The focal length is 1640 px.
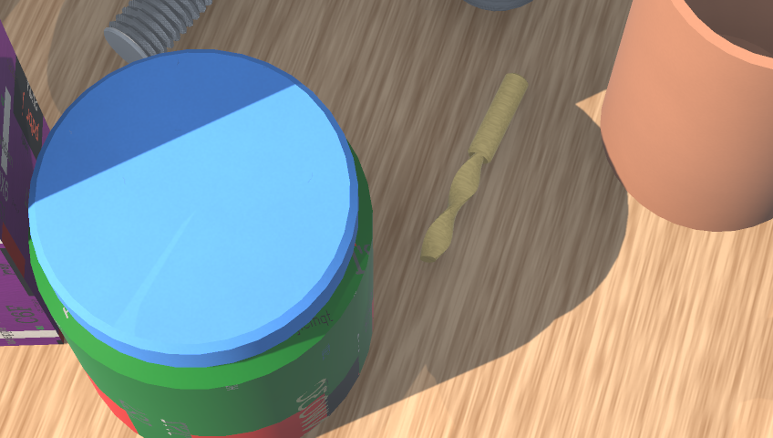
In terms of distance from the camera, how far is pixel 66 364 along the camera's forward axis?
494 mm

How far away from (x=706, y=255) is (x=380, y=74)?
0.118 meters

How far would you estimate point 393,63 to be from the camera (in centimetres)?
53.1

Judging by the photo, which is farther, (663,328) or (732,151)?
(663,328)

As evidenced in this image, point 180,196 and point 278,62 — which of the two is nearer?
point 180,196

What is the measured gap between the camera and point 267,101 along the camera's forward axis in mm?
414

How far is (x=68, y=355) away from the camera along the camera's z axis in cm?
49.5

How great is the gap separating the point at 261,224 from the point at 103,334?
0.152ft

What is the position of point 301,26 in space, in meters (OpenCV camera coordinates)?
(-0.028, -0.063, 0.536)

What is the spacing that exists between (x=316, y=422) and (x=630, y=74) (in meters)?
0.135

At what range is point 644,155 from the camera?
0.487m

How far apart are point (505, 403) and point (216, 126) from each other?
136mm

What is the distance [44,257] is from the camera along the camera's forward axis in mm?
399

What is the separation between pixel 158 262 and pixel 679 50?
14.5cm

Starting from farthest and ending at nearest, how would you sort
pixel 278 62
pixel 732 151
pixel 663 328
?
pixel 278 62 > pixel 663 328 > pixel 732 151

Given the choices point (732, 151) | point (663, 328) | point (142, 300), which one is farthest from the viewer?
point (663, 328)

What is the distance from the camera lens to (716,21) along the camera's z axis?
1.718ft

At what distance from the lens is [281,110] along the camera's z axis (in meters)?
0.413

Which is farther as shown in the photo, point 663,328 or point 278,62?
point 278,62

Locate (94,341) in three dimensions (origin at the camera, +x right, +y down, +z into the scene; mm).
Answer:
(-73, 30, 409)

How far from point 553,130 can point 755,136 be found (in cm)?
9.2

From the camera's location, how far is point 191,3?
516 mm

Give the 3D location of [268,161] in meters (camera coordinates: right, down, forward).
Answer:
(-0.029, -0.014, 0.408)
